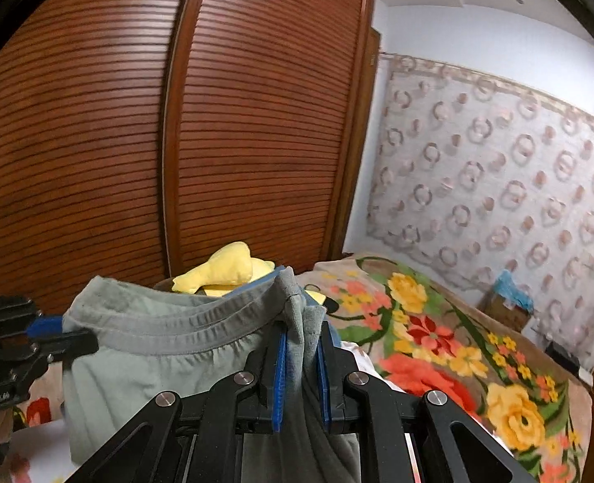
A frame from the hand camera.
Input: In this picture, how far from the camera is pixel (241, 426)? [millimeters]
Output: 60 mm.
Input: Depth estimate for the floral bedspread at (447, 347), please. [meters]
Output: 0.685 m.
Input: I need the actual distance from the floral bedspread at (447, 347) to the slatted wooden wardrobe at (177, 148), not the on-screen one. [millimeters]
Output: 961 mm.
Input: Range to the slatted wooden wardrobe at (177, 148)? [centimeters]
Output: 58.6 cm.
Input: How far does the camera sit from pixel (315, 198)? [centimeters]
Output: 104.7 cm.
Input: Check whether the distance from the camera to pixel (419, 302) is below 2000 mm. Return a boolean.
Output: True
